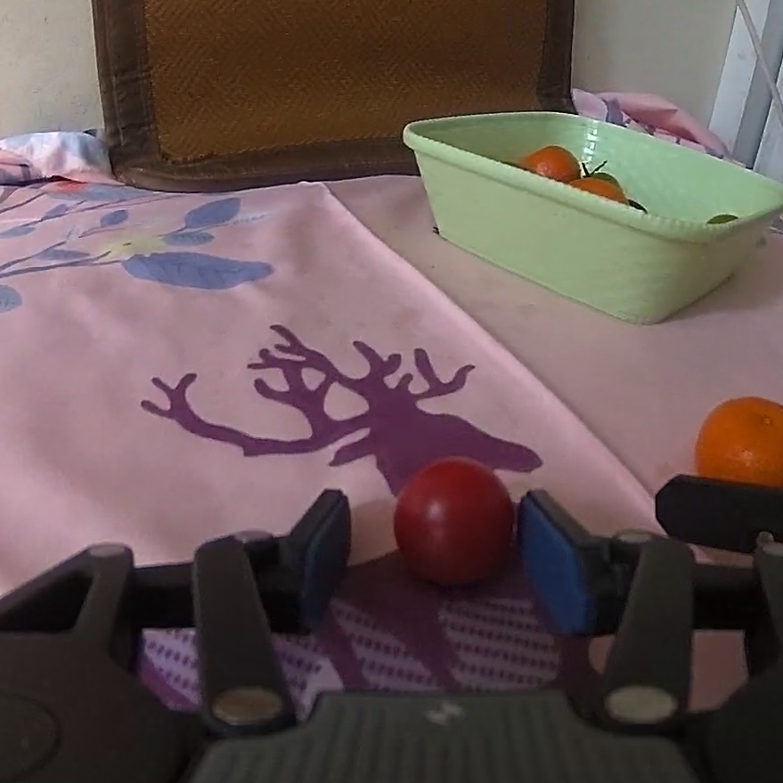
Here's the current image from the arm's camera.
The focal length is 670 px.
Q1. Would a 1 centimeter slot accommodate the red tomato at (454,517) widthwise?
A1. no

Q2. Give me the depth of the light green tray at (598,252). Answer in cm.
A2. 26.3

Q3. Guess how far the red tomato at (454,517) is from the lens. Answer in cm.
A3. 13.9

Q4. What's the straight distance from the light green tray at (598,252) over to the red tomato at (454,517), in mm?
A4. 157

